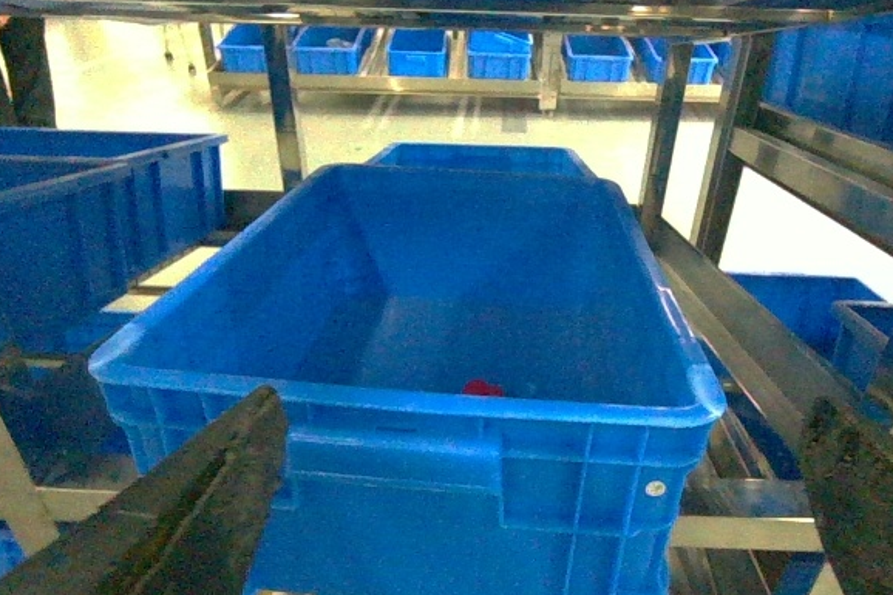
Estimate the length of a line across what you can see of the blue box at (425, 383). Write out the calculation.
Real size ≈ 31.7 cm
Edge pixels: (106, 344), (716, 419)
Apparent size = √((716 − 106)² + (419 − 344)²) = 615 px
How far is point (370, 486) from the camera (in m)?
0.312
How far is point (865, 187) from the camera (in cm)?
69.4
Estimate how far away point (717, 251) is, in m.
1.073
